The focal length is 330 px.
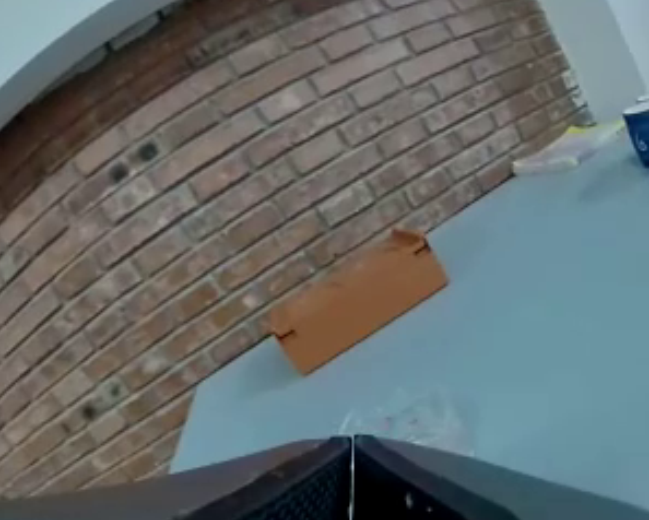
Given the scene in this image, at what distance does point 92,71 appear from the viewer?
0.55m

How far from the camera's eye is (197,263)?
2.080 ft

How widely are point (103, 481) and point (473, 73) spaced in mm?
1342

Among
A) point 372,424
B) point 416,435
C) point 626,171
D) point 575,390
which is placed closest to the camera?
point 575,390

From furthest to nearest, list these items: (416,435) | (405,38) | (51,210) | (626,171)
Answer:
(405,38) → (51,210) → (626,171) → (416,435)

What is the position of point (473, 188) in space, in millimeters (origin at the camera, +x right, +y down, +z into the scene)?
(342, -168, 714)

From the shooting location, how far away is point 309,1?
605 mm

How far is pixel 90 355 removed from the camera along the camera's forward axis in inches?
24.17

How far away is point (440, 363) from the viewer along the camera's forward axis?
1.020ft

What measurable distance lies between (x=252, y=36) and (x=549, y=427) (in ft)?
2.52

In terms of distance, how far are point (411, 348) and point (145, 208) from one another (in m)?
0.55

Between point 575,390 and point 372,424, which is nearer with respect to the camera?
point 575,390

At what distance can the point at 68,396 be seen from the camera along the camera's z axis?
61.2 centimetres

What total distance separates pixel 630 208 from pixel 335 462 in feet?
1.57

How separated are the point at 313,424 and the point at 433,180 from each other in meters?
0.57

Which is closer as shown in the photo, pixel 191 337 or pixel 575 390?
pixel 575 390

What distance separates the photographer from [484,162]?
2.333 feet

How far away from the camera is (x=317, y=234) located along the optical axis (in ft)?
2.19

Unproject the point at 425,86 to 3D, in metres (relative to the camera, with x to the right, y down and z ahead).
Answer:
(0.218, -0.389, 0.668)

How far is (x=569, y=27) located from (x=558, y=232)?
28.86 inches

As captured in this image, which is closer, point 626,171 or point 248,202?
point 626,171

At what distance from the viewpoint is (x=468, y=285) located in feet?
1.35

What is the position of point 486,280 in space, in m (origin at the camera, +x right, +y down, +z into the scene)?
(0.209, 0.026, 0.396)
